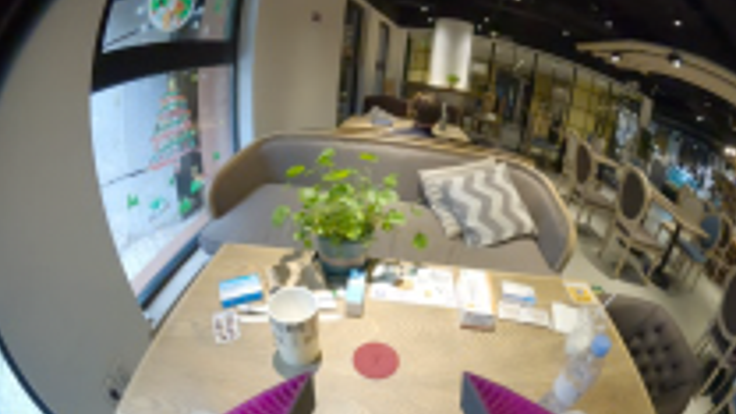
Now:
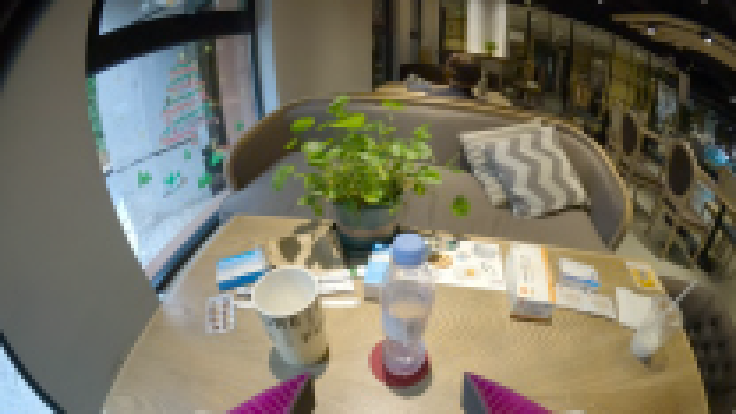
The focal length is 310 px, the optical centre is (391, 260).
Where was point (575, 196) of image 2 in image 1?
[523, 226]
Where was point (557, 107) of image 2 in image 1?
[515, 138]
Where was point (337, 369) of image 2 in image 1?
[329, 367]
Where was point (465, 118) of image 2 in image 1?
[424, 156]
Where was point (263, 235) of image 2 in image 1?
[254, 261]
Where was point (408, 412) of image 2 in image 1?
[386, 396]
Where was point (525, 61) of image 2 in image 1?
[486, 93]
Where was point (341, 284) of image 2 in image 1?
[326, 303]
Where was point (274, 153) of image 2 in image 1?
[250, 184]
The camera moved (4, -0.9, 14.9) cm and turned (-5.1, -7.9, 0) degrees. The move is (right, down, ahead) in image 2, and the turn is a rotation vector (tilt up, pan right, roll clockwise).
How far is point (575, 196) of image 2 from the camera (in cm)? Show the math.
In image 1: (523, 226)
Lens distortion: too large to triangulate
Estimated depth: about 117.7 cm
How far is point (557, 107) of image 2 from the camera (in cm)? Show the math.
In image 1: (515, 138)
Lens distortion: too large to triangulate
Estimated depth: about 480.4 cm
